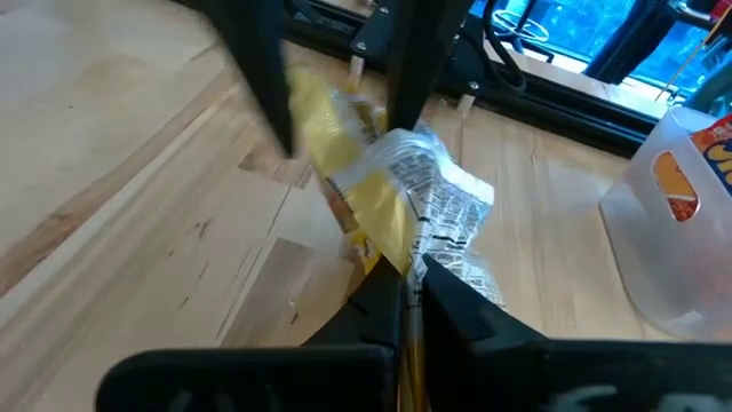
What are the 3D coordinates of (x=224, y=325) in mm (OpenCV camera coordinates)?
(-66, 53, 164)

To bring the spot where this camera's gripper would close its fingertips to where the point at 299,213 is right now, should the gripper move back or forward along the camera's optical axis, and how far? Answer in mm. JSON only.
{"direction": "forward", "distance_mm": 108}

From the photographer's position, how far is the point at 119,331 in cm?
15.2

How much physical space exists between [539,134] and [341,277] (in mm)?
259

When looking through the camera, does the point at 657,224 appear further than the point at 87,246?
Yes

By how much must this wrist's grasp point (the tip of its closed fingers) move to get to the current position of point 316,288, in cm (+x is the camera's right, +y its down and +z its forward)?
(-3.9, 2.3, 7.8)

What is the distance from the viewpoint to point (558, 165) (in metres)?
0.33

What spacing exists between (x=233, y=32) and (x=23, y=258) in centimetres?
15.5

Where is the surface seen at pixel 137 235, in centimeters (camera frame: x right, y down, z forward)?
(-11.7, 1.4, 18.3)

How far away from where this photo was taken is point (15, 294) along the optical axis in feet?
0.50

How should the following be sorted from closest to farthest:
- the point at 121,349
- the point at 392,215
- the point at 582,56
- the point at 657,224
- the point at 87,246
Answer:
1. the point at 392,215
2. the point at 121,349
3. the point at 87,246
4. the point at 657,224
5. the point at 582,56

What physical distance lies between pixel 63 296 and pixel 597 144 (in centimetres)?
41.6

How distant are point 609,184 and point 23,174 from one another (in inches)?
16.08

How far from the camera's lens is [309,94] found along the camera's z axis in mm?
114

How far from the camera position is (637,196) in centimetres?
25.7

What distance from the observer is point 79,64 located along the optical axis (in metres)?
0.26

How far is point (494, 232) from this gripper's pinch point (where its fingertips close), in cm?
15.4

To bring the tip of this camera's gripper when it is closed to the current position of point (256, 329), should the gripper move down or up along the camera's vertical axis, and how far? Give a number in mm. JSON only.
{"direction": "down", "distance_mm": 36}

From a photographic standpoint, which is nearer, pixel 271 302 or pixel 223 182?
pixel 271 302

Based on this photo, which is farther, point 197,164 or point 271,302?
point 197,164

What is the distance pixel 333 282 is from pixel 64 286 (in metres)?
0.12

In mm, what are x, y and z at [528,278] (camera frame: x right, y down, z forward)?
(95, 44, 227)

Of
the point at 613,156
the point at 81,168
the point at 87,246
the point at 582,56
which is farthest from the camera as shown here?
the point at 582,56

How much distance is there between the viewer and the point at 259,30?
0.09 metres

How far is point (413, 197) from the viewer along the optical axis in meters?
0.10

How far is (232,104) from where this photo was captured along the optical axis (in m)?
0.27

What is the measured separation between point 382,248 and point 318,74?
0.890 feet
